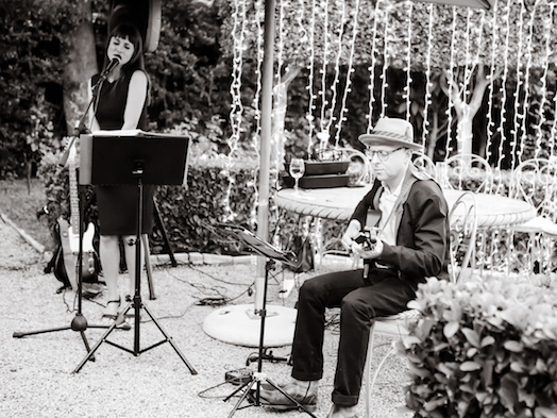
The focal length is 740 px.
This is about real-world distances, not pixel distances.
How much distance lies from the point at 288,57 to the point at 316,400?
207 inches

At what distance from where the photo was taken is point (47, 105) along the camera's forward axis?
1169 cm

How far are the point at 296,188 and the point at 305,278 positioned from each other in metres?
1.76

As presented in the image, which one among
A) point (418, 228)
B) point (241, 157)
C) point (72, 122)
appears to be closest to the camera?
point (418, 228)

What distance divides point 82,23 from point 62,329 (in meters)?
7.55

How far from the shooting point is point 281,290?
560 centimetres

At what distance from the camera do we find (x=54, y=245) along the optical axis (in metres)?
6.46

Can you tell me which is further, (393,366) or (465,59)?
(465,59)

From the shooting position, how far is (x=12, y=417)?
134 inches

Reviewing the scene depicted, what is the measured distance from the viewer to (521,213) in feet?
13.8

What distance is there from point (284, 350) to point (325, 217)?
92cm

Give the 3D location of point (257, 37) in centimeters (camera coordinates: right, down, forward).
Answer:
(-23, -194, 843)

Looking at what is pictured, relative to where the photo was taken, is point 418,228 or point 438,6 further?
point 438,6

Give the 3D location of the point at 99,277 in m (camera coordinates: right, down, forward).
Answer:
(-1.47, 0.56, 6.16)

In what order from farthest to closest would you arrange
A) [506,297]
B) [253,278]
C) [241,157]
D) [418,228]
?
1. [241,157]
2. [253,278]
3. [418,228]
4. [506,297]

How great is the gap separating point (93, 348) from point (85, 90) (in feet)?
26.6

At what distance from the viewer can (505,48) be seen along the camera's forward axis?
7.90 m

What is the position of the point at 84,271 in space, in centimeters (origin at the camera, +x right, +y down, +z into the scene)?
(-149, 48, 576)

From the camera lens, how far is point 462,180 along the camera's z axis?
7025 millimetres

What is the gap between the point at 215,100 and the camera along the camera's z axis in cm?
1133

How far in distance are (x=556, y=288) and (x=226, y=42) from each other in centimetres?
704

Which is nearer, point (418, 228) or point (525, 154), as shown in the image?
point (418, 228)

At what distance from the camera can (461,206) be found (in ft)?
14.3
